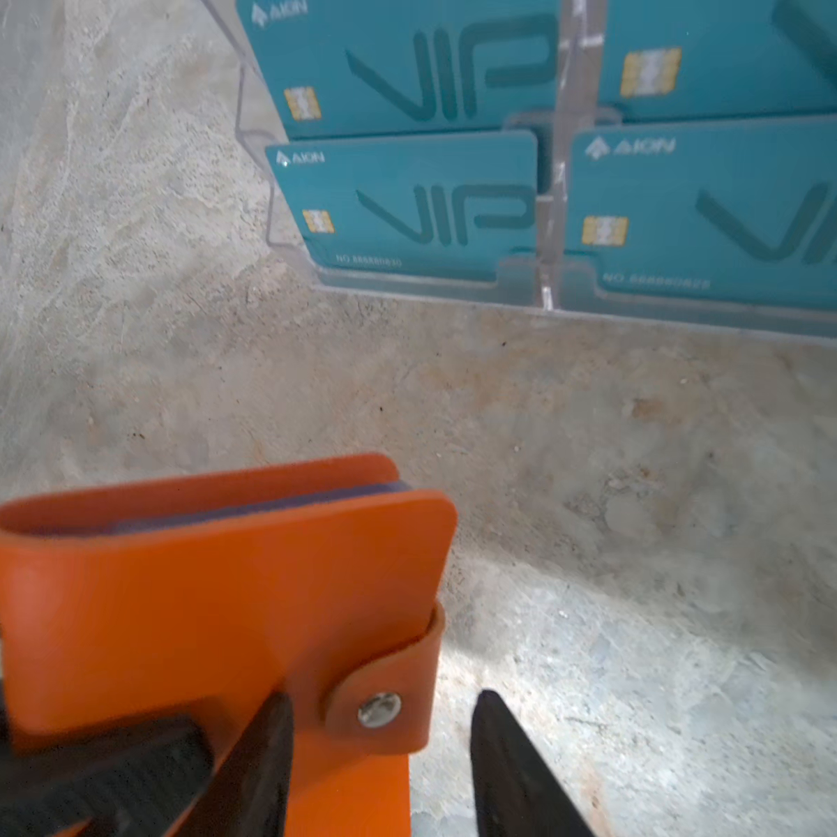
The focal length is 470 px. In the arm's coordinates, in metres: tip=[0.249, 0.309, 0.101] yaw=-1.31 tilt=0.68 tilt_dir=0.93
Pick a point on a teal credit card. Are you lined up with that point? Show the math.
Teal credit card: pixel (827, 213)
Going straight down, the gripper lands at: (369, 720)
Gap right in the image ≈ 0.090 m
Gap up in the image ≈ 0.100 m
Image right, in the arm's axes = (cos(yaw), sin(yaw)) = (cos(-1.31), sin(-1.31)) = (0.258, -0.966)
Image up, in the arm's axes = (-sin(yaw), cos(yaw)) = (0.966, 0.258)
Move = gap right × image right + gap up × image up = 0.090 × (0.258, -0.966) + 0.100 × (0.966, 0.258) = (0.120, -0.061) m
Target = tip + move = (0.249, 0.309) + (0.120, -0.061) = (0.369, 0.248) m
Length of the move = √(0.120² + (-0.061)²) = 0.135 m
Lined up (within 0.02 m)? 0.135 ≥ 0.02, so no
